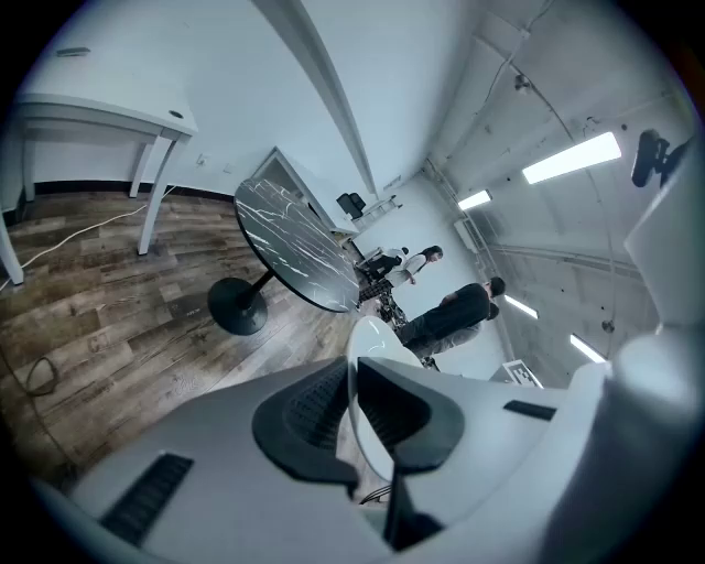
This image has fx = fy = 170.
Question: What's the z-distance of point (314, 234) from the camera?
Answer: I'd estimate 88.7 cm.

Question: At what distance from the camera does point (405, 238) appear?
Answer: 482.9 cm, roughly.

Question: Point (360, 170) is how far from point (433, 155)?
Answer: Just about 222.7 cm.

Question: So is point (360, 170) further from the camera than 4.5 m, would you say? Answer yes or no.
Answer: No

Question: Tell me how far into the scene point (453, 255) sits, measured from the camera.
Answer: 461.9 cm or so.

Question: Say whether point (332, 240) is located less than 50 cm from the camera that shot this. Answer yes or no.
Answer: No

